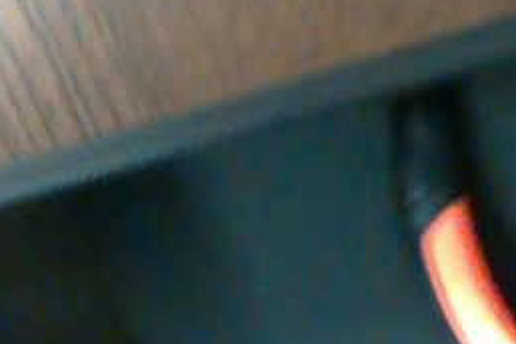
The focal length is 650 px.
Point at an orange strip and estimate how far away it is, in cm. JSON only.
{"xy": [497, 343], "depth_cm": 14.0}
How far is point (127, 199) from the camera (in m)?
0.162
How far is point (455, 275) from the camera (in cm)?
14.0
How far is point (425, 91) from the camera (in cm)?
14.2
